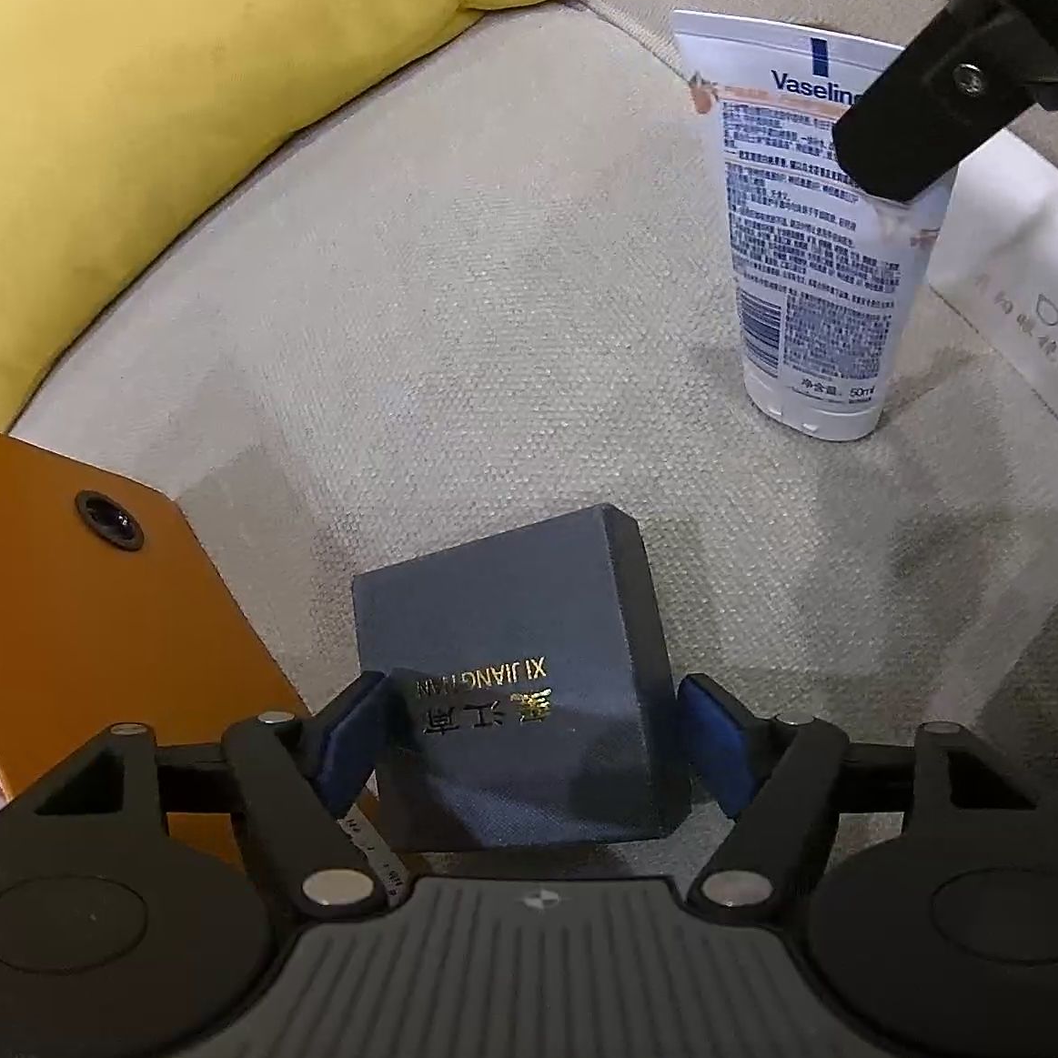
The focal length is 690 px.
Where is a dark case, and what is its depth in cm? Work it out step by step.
Location: (523, 645)
Opposite edges: (502, 533), (538, 844)
Span in the image = √((538 − 502)² + (844 − 533)²) = 313 px
True span ≈ 6.6 cm
Depth = focal length × true span / span in the image = 690 × 6.6 / 313 = 14.5 cm
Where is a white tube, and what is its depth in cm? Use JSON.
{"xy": [841, 341], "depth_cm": 13.0}
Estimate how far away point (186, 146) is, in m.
0.246
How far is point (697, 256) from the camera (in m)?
0.193
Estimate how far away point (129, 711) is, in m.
0.125
